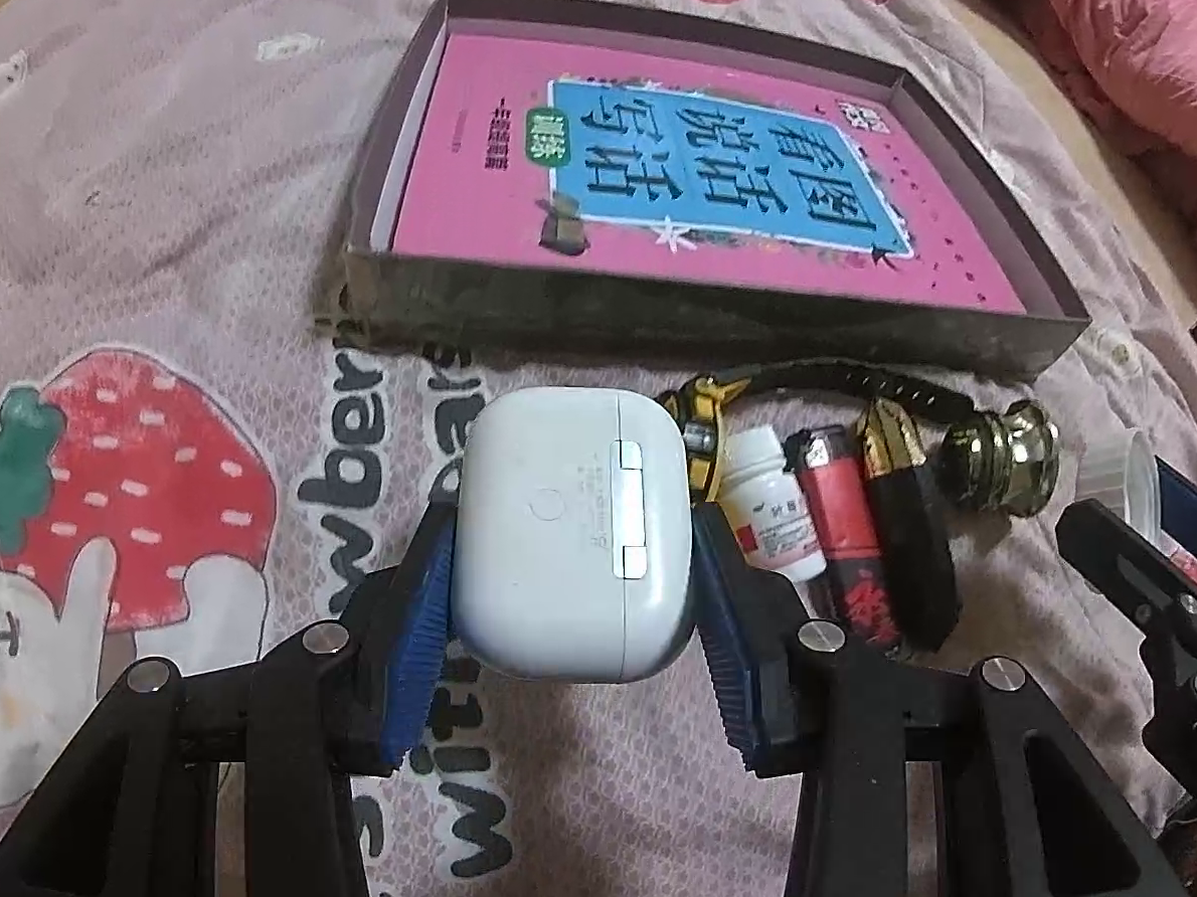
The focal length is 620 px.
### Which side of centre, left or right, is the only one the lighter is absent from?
Left.

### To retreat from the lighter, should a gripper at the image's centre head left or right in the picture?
Left.

